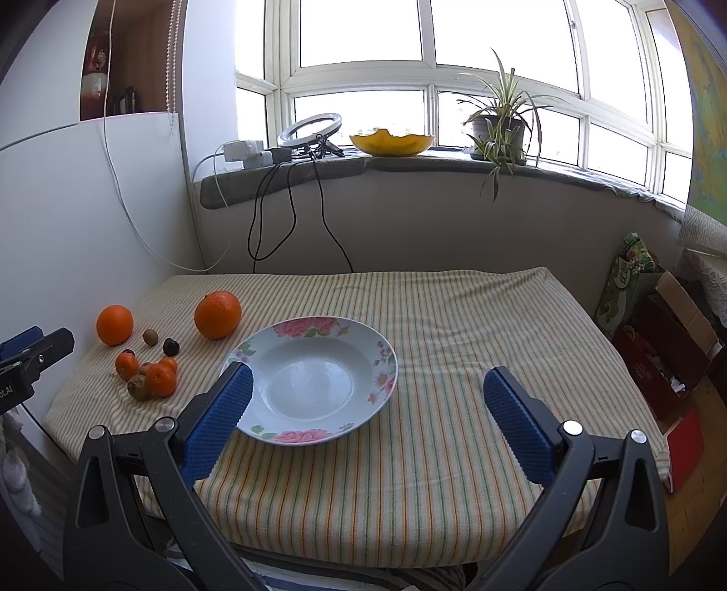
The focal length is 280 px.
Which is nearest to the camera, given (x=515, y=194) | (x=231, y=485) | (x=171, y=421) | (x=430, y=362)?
(x=171, y=421)

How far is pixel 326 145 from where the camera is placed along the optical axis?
0.692m

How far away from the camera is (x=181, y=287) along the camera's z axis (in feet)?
1.591

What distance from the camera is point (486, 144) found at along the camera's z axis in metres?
0.436

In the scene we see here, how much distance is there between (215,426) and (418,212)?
0.558m

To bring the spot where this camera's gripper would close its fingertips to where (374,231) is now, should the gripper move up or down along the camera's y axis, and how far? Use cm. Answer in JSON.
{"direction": "up", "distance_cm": 16.1}

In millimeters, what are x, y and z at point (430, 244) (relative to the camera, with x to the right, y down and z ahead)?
(144, -97, 598)

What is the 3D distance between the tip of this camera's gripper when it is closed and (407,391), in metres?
0.154

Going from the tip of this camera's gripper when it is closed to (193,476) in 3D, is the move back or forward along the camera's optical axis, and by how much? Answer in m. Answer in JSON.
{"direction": "back", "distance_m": 0.074}

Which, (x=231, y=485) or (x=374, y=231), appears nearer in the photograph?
(x=231, y=485)

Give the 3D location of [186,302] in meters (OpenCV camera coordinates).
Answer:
(-0.325, 0.023, 0.436)

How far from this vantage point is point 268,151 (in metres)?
0.587

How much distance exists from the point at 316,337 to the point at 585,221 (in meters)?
0.676

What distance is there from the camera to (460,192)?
53.9 cm

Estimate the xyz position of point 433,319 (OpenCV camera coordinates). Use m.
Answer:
(0.091, 0.040, 0.367)

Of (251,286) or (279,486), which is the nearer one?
(279,486)

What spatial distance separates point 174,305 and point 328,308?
296mm

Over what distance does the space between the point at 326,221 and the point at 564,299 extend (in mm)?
485

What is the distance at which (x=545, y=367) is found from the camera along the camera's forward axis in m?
0.266

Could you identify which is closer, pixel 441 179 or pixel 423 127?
pixel 441 179

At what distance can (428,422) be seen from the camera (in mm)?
228

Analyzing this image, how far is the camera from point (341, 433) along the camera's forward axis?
0.614 feet

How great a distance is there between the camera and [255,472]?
7.24 inches

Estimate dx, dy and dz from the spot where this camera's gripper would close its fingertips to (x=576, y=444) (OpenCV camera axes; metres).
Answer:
(0.057, 0.006, -0.077)

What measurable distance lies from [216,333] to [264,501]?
235 mm

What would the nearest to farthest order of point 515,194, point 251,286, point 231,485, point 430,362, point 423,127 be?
point 231,485
point 430,362
point 251,286
point 515,194
point 423,127

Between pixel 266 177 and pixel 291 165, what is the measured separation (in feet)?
0.213
